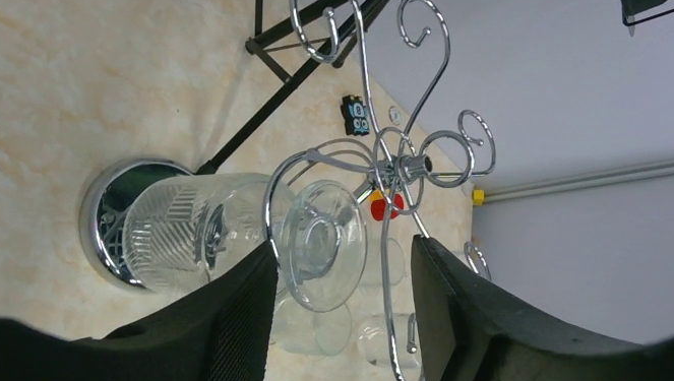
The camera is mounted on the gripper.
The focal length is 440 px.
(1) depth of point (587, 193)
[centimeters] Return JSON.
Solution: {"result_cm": 100.9}
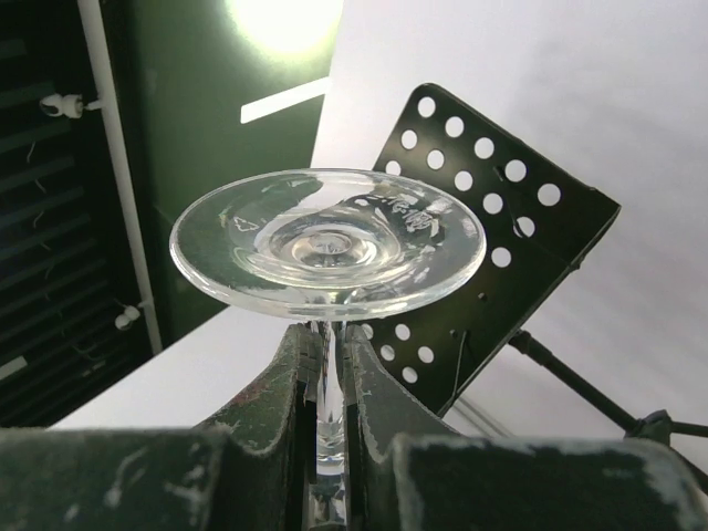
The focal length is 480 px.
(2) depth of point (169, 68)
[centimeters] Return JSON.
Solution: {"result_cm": 154.4}
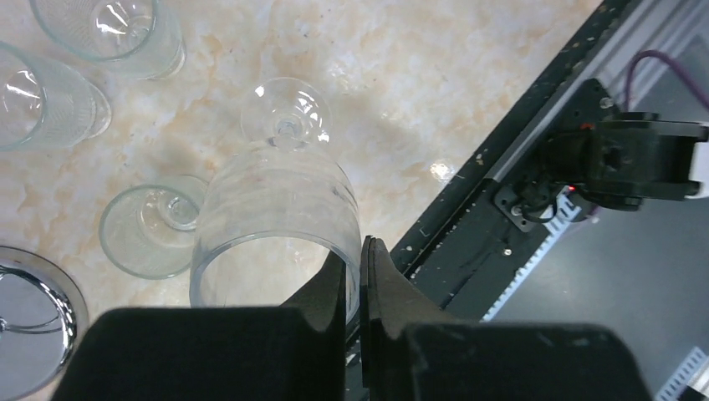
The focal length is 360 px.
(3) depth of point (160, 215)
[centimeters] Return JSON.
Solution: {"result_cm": 34.9}
